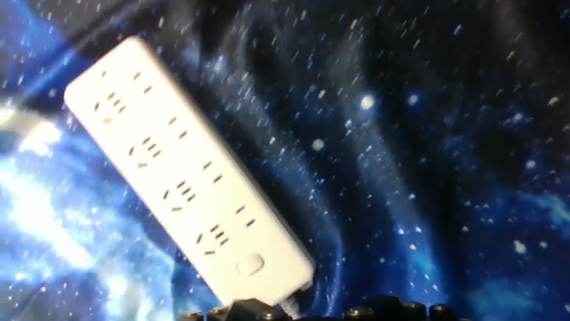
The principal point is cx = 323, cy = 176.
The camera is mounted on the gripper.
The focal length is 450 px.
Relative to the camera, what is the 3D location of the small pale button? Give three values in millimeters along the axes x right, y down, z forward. (-56, 68, 347)
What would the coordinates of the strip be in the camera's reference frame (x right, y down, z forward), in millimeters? (-108, -5, 344)
